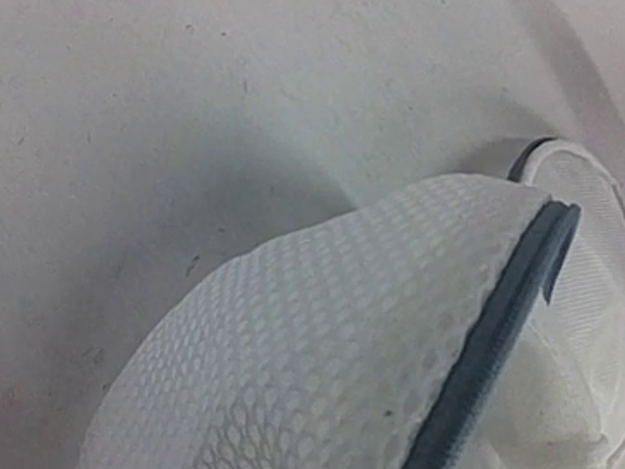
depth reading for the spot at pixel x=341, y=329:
9.6 cm
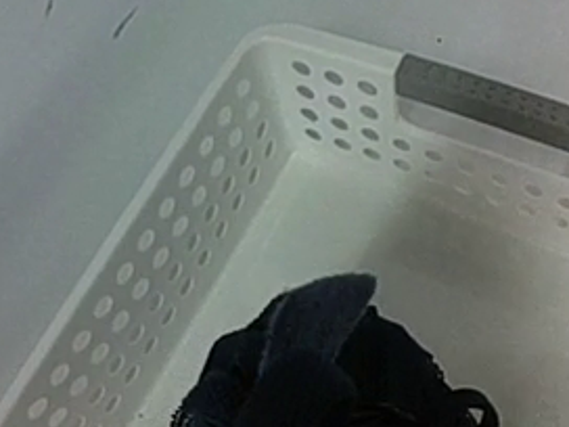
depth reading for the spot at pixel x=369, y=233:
32.7 cm
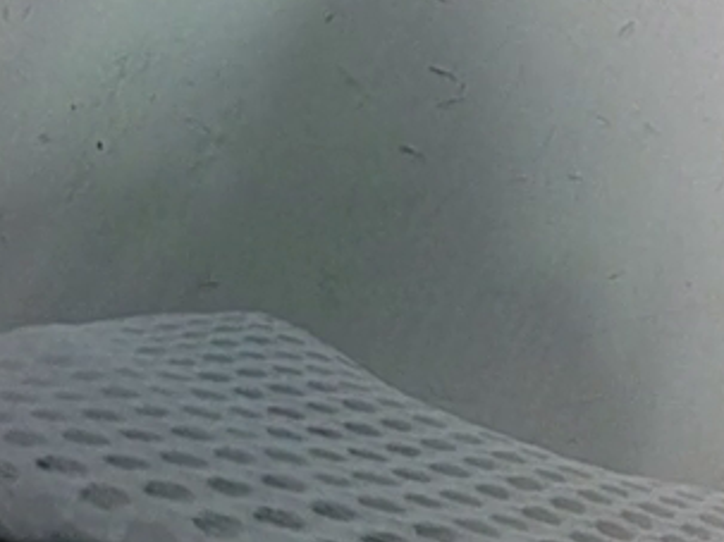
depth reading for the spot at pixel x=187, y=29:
16.0 cm
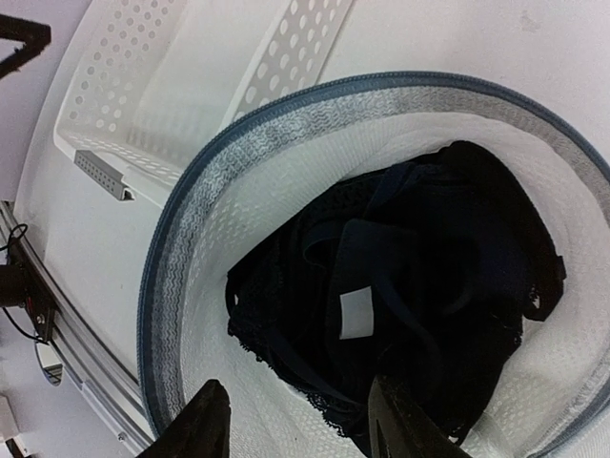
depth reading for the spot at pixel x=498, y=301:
11.7 cm
